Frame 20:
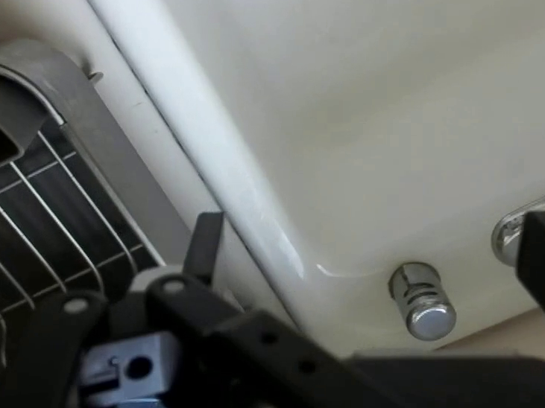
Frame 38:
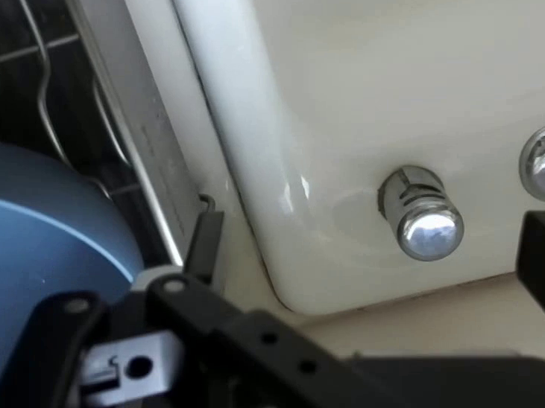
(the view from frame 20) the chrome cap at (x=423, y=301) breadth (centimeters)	4.0
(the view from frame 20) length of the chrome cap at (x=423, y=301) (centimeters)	6.6
